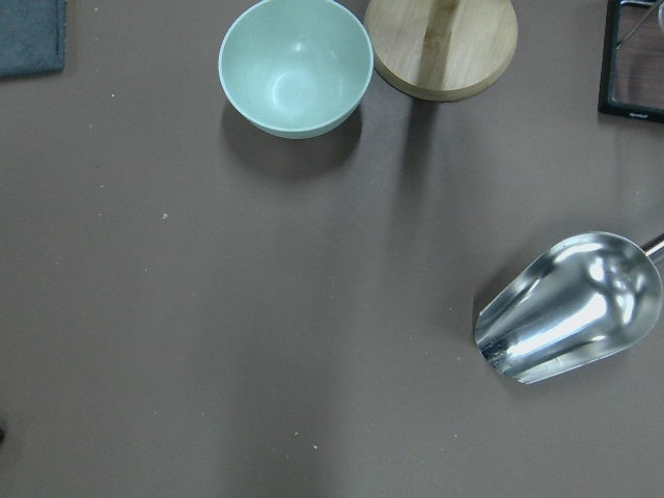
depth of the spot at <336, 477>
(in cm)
39.8 centimetres
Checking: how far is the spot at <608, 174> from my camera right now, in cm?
44.6 centimetres
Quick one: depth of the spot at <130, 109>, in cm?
47.3 centimetres
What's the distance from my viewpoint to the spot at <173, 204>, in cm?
45.1 centimetres
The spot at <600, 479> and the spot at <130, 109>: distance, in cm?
53.8 centimetres
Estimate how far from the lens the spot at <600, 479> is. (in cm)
39.2 centimetres
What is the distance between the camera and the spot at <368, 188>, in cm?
44.9 centimetres
